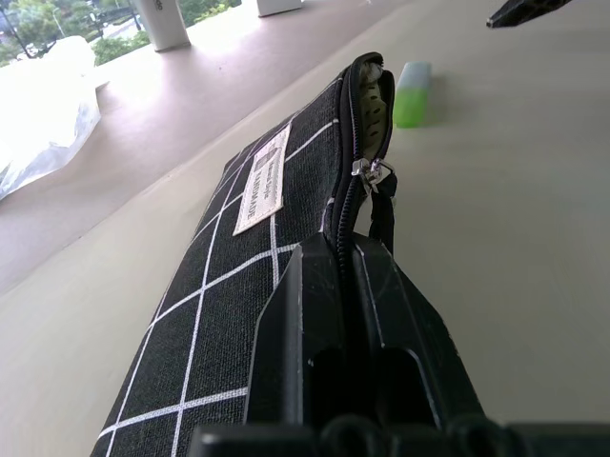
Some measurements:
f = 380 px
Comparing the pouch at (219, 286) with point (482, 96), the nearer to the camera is the pouch at (219, 286).
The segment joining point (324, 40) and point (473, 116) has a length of two hundred seventy-five millimetres.
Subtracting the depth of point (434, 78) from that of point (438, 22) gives one hundred thirty-one millimetres.
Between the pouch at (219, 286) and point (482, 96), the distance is two hundred sixty-three millimetres.
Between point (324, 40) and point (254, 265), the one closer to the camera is point (254, 265).
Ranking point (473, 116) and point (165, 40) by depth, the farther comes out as point (165, 40).
